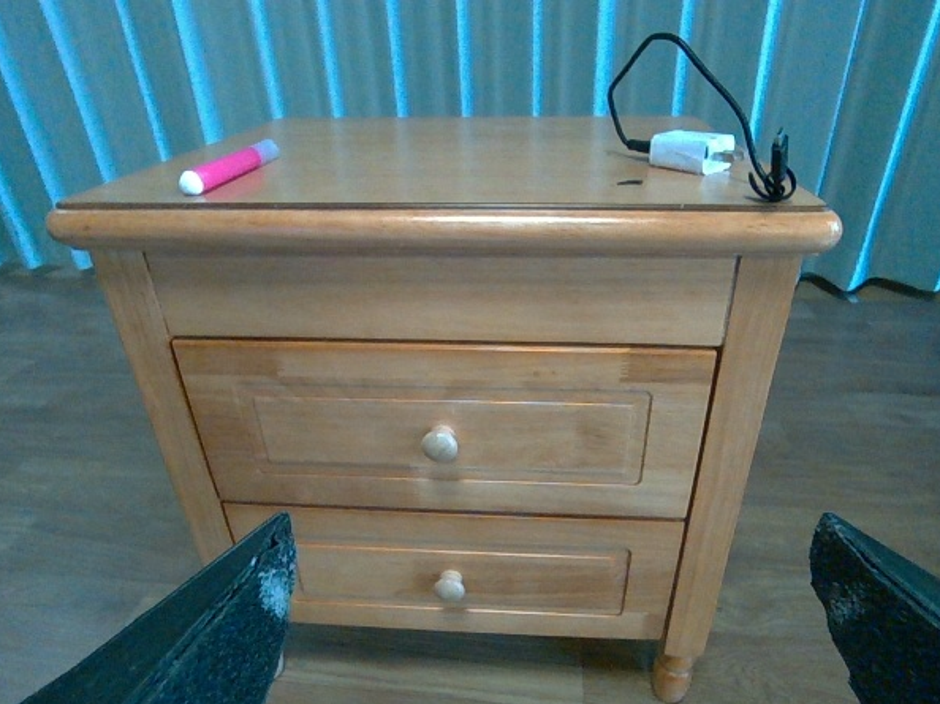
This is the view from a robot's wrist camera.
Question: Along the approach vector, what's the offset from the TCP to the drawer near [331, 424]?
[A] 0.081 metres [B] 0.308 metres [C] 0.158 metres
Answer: B

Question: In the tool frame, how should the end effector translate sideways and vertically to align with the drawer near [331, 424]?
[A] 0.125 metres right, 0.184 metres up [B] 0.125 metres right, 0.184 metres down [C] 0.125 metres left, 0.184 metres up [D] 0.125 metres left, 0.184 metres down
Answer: D

